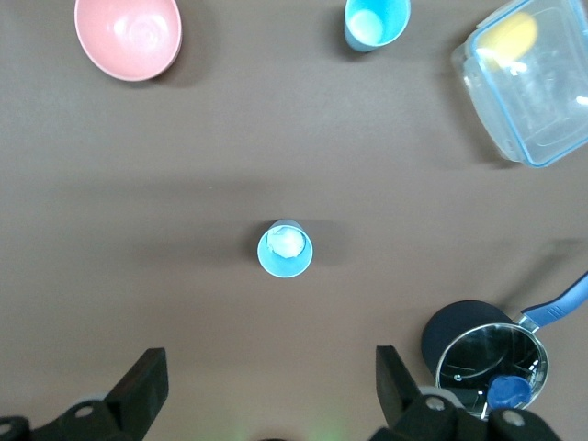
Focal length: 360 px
How close are the fingertips to the blue cup at (285, 248), distance-wise?
A) 4 inches
B) 8 inches
C) 32 inches
D) 16 inches
Answer: D
